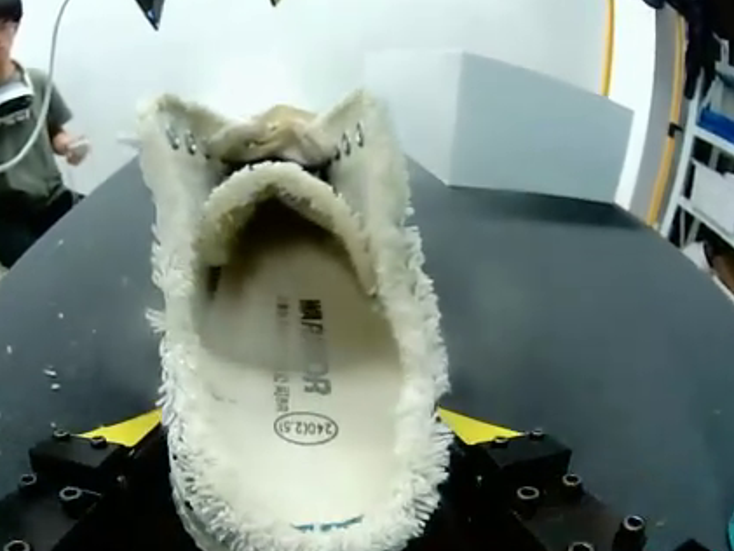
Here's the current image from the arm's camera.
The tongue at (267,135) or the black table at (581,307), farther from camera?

black table

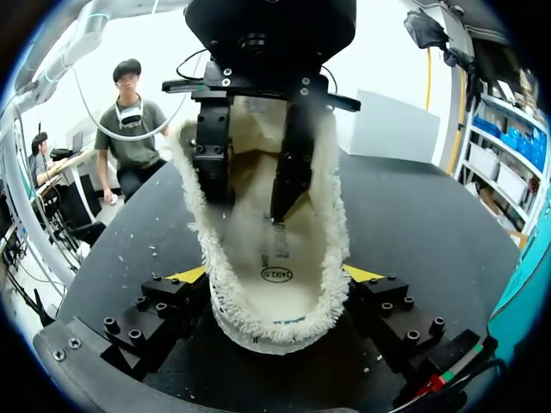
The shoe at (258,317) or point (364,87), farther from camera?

point (364,87)

